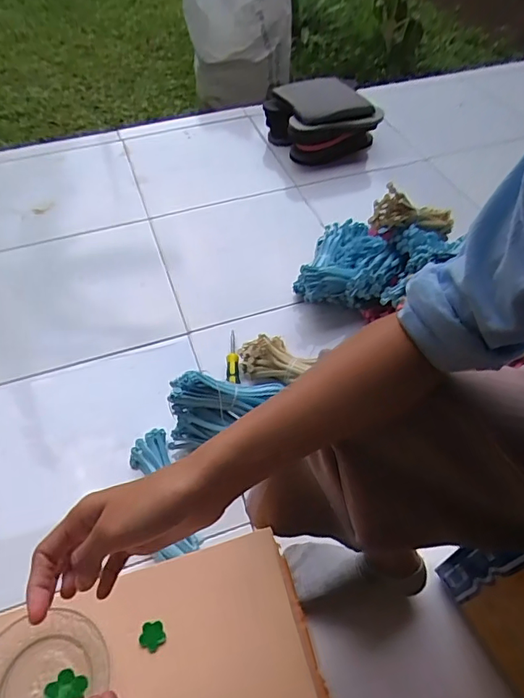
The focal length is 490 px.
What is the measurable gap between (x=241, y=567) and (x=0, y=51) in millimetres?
2641

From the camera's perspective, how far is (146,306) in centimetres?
183.7

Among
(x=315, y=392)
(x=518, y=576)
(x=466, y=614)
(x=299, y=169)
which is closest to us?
(x=315, y=392)

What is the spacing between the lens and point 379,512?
422mm

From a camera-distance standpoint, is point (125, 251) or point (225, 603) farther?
point (125, 251)

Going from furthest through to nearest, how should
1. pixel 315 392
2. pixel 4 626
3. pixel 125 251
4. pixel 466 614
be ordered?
pixel 125 251, pixel 466 614, pixel 4 626, pixel 315 392

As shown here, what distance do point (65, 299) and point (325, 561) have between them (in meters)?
1.326

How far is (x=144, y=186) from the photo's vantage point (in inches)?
51.82

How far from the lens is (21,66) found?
7.170 feet

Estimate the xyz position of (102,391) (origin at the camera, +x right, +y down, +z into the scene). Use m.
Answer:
(-0.324, 0.086, 0.985)

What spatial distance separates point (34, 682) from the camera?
41.5 centimetres

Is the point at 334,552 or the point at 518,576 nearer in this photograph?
the point at 518,576

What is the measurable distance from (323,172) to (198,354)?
60.7 centimetres

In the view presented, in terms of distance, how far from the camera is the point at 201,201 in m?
1.459

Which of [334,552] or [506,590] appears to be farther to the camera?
[334,552]

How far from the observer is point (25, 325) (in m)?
1.631

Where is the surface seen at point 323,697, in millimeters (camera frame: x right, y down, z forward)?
(53, 300, 418)

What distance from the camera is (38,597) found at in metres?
0.291

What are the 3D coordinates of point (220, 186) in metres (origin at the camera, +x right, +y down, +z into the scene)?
(-0.122, -0.478, 1.425)

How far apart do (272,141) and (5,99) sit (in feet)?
4.290

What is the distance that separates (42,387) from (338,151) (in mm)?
909

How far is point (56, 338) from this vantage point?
1.764 m

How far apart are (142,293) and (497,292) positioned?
1.620 metres
